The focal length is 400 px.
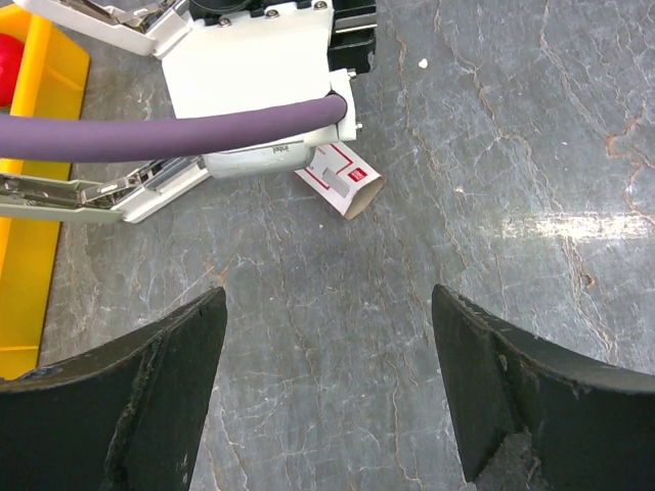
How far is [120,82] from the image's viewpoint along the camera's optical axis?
390 mm

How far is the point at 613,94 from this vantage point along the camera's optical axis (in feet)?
0.782

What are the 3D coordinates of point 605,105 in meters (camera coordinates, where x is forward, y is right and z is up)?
(0.239, 0.163, 0.085)

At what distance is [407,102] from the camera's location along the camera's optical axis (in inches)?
11.12

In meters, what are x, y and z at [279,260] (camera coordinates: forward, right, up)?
(0.292, -0.039, -0.010)

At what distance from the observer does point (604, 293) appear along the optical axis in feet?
0.724

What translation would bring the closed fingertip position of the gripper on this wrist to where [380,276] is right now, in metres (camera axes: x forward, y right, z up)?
(0.116, 0.033, 0.000)

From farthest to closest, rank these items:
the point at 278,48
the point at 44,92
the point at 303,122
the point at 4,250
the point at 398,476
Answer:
the point at 44,92 → the point at 4,250 → the point at 398,476 → the point at 278,48 → the point at 303,122

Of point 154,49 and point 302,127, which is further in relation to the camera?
point 154,49

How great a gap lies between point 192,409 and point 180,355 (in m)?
0.020

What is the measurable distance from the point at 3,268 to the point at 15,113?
0.130m

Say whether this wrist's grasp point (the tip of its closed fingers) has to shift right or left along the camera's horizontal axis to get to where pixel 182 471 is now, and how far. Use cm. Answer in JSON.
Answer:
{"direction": "left", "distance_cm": 3.8}

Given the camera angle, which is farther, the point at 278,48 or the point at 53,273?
the point at 53,273

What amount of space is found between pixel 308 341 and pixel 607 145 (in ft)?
0.724

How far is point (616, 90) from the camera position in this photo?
0.781 ft

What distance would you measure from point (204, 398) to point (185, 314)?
2.9cm

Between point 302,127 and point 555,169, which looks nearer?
point 302,127

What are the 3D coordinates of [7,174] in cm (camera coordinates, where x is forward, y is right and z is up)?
(27.3, -22.4, 5.0)

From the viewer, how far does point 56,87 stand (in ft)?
1.210

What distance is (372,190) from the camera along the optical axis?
0.271 meters

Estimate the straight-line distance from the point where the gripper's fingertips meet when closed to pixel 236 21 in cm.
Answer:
12.0

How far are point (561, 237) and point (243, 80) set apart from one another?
0.651 ft

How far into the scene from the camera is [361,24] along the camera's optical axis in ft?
0.563

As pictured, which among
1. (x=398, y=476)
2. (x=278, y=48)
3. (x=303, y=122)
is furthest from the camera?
(x=398, y=476)

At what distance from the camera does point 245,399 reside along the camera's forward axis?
0.921 ft

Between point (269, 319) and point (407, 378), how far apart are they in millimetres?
104

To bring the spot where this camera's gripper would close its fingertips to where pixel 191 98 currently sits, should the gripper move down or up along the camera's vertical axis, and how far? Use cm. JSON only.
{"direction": "up", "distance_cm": 6.9}
